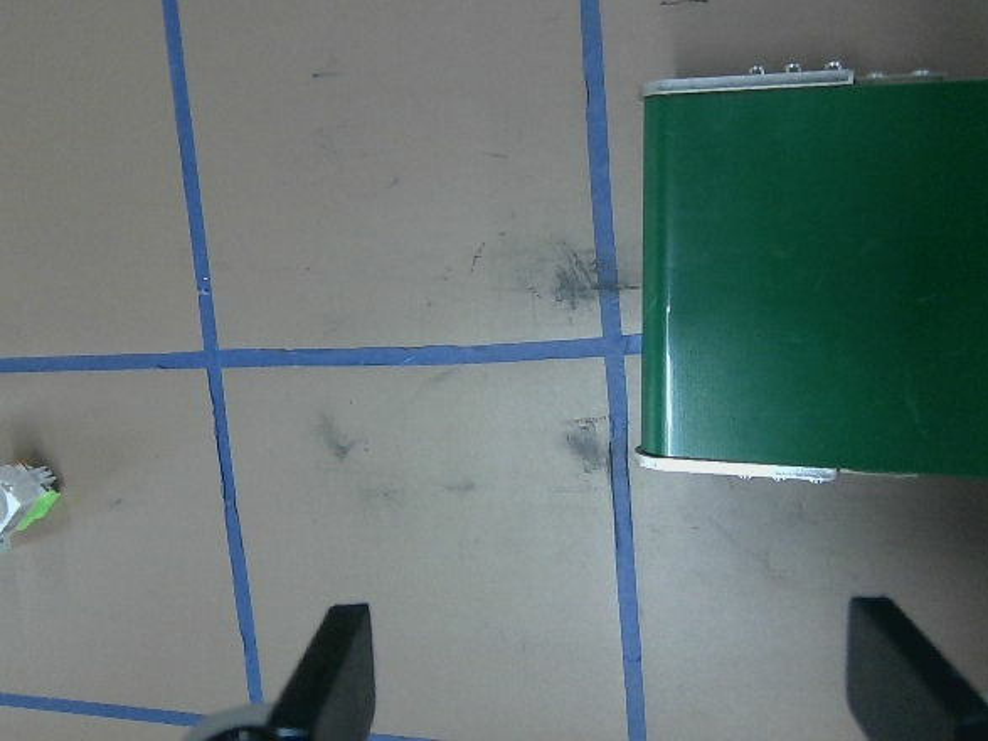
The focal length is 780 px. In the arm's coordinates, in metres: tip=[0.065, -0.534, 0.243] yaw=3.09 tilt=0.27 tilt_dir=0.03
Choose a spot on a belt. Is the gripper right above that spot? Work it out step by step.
Belt: pixel (860, 270)
Going straight down, the gripper lands at: (681, 425)
Gap right in the picture: about 0.069 m
Gap up in the picture: about 0.065 m
Picture right, in the arm's axes = (cos(yaw), sin(yaw)) = (cos(3.09), sin(3.09)) = (-0.999, 0.052)
Picture up, in the arm's axes = (-sin(yaw), cos(yaw)) = (-0.052, -0.999)
Move = gap right * picture right + gap up * picture up = 0.069 * (-0.999, 0.052) + 0.065 * (-0.052, -0.999) = (-0.072, -0.061) m
Target = tip + move = (0.065, -0.534) + (-0.072, -0.061) = (-0.007, -0.595) m
Length of the move = sqrt((-0.072)^2 + (-0.061)^2) = 0.094 m
Lined up (within 0.02 m)? 0.094 >= 0.02, so no
